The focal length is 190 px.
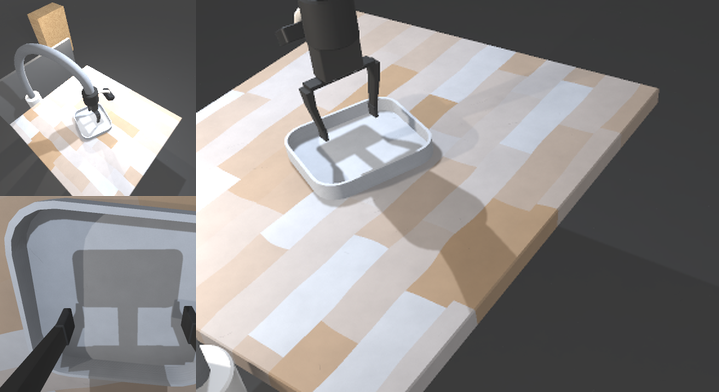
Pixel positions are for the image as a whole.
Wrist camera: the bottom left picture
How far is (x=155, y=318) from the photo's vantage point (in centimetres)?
17.7

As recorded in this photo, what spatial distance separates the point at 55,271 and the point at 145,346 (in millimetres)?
121

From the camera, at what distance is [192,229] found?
13.0 cm

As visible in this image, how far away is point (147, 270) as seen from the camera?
6.01 inches

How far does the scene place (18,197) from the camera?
0.471ft

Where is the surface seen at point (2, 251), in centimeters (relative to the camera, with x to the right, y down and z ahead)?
(-8.0, -3.6, 16.8)

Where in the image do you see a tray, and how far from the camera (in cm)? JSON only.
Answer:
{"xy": [133, 284], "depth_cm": 16.1}

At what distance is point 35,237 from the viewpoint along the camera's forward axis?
15.4cm

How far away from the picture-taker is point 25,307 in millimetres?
167

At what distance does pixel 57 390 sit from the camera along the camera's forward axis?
267 mm

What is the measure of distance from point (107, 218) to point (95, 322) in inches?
3.96

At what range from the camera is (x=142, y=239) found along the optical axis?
0.140 m

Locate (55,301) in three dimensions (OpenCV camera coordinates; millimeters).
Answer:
(-40, 7, 184)
